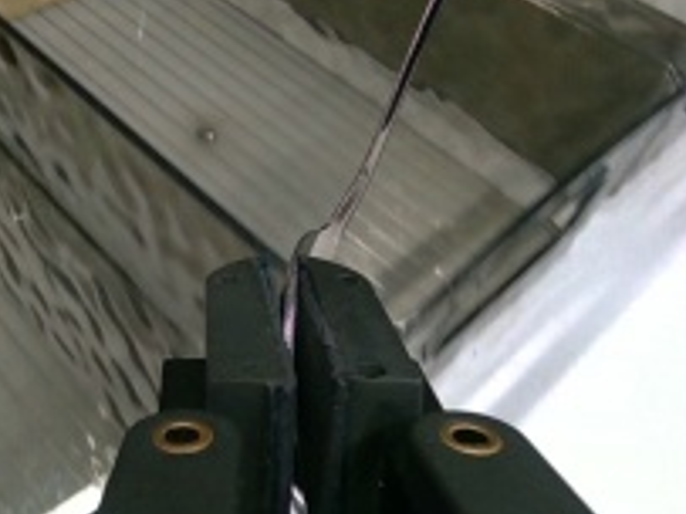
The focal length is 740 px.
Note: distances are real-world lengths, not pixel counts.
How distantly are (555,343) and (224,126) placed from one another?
150 mm

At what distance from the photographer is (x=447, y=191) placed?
0.30 m

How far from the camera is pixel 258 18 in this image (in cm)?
35.0

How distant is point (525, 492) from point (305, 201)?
222mm

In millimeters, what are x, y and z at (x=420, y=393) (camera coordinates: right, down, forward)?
(8, 14, 80)

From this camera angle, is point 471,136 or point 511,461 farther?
point 471,136

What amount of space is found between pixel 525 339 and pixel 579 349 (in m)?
0.02

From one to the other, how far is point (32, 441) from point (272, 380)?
14.8 centimetres

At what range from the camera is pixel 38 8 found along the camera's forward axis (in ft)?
1.06

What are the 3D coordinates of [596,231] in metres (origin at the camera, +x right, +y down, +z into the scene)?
(0.098, -0.010, 0.310)

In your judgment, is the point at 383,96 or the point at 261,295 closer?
the point at 261,295

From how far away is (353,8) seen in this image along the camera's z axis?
32.4cm

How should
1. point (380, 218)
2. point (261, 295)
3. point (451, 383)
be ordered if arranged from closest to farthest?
point (261, 295) < point (451, 383) < point (380, 218)

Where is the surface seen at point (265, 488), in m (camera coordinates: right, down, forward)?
(-0.008, 0.025, 0.078)

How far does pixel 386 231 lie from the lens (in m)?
0.28

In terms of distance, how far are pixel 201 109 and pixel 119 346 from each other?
6.03 inches

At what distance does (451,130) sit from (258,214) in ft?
0.32

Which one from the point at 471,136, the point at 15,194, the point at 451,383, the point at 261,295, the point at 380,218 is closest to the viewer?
the point at 261,295

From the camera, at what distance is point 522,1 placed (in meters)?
0.28

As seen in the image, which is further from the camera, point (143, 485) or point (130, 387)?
point (130, 387)

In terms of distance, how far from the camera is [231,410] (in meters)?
0.08

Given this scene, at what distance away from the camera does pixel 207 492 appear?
62mm

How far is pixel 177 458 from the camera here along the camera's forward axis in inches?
2.61
